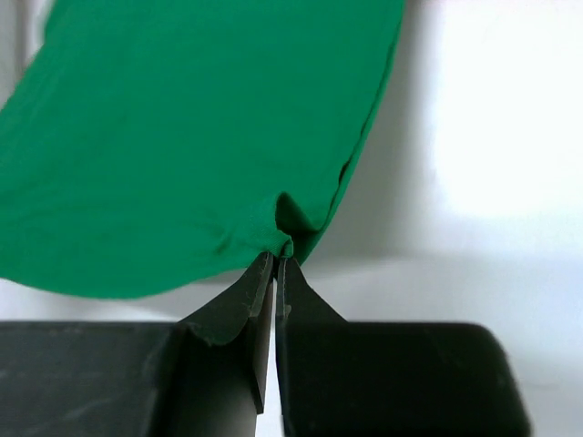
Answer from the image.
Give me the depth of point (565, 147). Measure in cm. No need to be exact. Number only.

27

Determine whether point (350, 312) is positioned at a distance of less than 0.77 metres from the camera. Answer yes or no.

Yes

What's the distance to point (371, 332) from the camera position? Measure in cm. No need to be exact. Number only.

3

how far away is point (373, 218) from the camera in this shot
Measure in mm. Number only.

333

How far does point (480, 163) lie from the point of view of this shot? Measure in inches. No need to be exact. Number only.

12

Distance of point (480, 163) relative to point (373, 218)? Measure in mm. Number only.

100

